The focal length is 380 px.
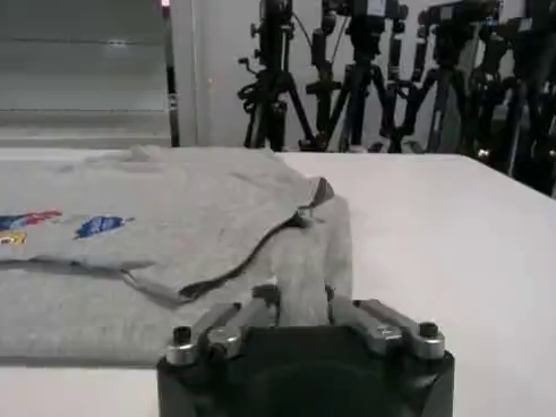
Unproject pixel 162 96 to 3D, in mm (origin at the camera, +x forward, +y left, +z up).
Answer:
(1251, 381, 367)

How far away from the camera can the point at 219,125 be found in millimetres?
1459

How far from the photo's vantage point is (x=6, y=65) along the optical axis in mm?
1165

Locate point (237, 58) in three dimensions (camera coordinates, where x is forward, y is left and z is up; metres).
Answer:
(1.358, 0.146, 0.537)

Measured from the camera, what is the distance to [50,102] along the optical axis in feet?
3.937

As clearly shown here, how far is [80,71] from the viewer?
1.200m

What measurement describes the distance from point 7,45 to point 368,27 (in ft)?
3.523

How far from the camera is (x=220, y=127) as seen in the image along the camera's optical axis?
146.3 centimetres

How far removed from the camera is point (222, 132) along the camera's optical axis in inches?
57.84

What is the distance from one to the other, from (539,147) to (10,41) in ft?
5.335

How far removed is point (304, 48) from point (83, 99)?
791 mm

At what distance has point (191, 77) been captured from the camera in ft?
4.301

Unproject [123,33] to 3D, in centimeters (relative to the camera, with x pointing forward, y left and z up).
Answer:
(117.1, 47.6, 54.0)

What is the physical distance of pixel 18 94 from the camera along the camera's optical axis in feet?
3.909

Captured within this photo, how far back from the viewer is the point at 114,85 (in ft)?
4.020

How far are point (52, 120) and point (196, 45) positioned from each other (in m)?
0.525
